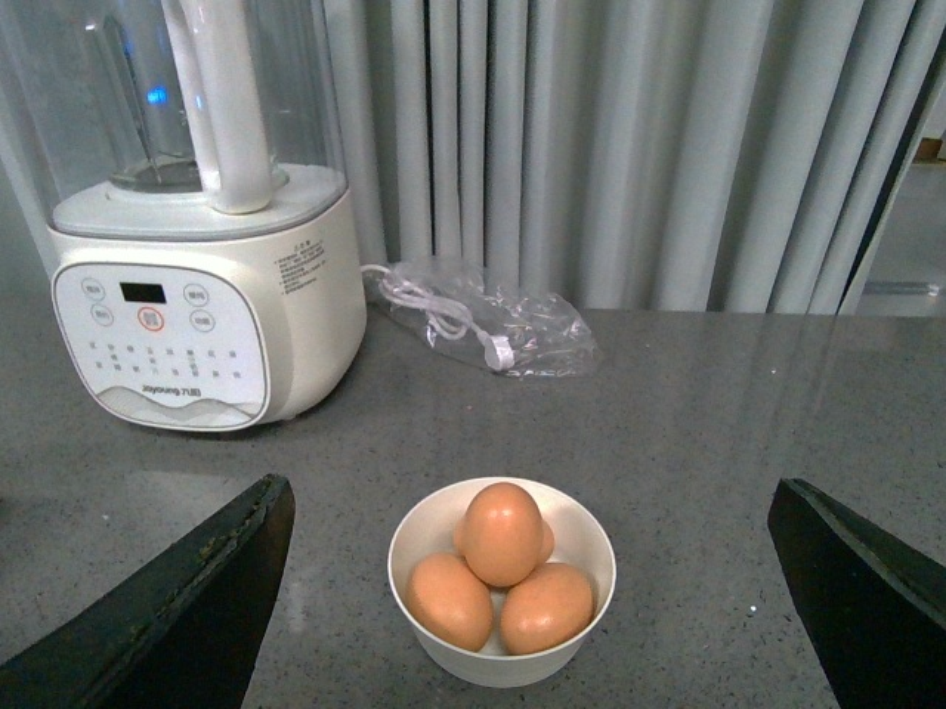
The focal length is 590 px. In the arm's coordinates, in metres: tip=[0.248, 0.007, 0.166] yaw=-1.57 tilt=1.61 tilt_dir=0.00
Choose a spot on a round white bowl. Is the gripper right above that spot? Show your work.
Round white bowl: pixel (580, 523)
Going straight down, the gripper lands: below the picture
Offset right in the picture ≈ 0.048 m
Offset up in the picture ≈ 0.177 m
Picture right, in the arm's axes = (cos(yaw), sin(yaw)) = (cos(-1.57), sin(-1.57)) = (0.001, -1.000)
Picture up, in the arm's axes = (-sin(yaw), cos(yaw)) = (1.000, 0.001)
Move = offset right × picture right + offset up × picture up = 0.048 × (0.001, -1.000) + 0.177 × (1.000, 0.001) = (0.177, -0.048) m
Target = tip + move = (0.248, 0.007) + (0.177, -0.048) = (0.425, -0.041) m
Distance to move = √(0.177² + (-0.048)²) = 0.183 m
Lined up (within 0.02 m)? 0.183 ≥ 0.02, so no
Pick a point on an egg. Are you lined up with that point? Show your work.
Egg: pixel (503, 532)
Going straight down, the gripper lands: below the picture
Offset right in the picture ≈ 0.003 m
Offset up in the picture ≈ 0.141 m
Picture right, in the arm's axes = (cos(yaw), sin(yaw)) = (cos(-1.57), sin(-1.57)) = (0.001, -1.000)
Picture up, in the arm's axes = (-sin(yaw), cos(yaw)) = (1.000, 0.001)
Move = offset right × picture right + offset up × picture up = 0.003 × (0.001, -1.000) + 0.141 × (1.000, 0.001) = (0.141, -0.003) m
Target = tip + move = (0.248, 0.007) + (0.141, -0.003) = (0.389, 0.004) m
Distance to move = √(0.141² + (-0.003)²) = 0.141 m
Lined up (within 0.02 m)? 0.141 ≥ 0.02, so no
